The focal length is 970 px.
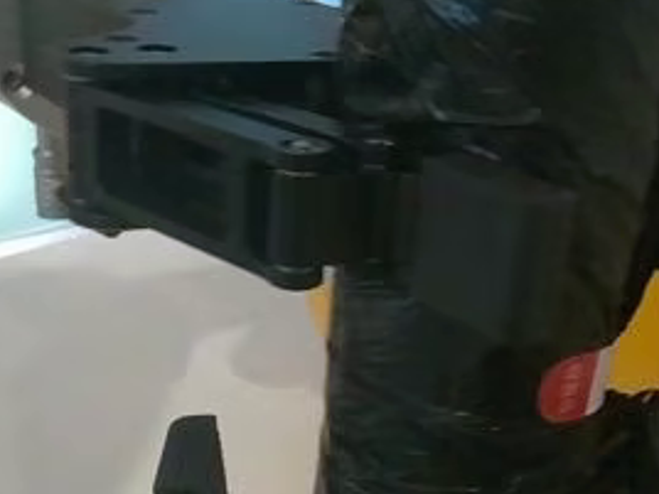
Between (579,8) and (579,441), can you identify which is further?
(579,441)

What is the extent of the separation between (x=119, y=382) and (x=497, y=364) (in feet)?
1.55

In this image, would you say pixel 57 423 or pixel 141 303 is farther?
pixel 141 303

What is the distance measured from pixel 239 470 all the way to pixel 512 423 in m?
0.38

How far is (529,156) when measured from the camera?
12.3cm

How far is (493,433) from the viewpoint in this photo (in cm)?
13.9

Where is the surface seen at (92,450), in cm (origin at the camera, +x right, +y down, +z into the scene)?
(-12.8, 11.1, 53.2)

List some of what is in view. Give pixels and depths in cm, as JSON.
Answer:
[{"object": "white tabletop", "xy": [18, 458], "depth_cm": 53.7}]

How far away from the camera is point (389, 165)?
0.421ft

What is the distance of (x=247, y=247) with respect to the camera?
125 millimetres

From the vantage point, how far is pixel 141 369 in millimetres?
588

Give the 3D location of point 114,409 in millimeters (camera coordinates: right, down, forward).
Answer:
(-122, 93, 560)

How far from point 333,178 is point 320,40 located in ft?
0.16

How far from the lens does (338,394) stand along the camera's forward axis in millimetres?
150

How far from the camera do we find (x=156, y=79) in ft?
0.48

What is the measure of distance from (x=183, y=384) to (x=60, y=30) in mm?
385

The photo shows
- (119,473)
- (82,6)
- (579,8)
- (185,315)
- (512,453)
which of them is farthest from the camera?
(185,315)

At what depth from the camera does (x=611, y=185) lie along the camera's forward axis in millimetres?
128
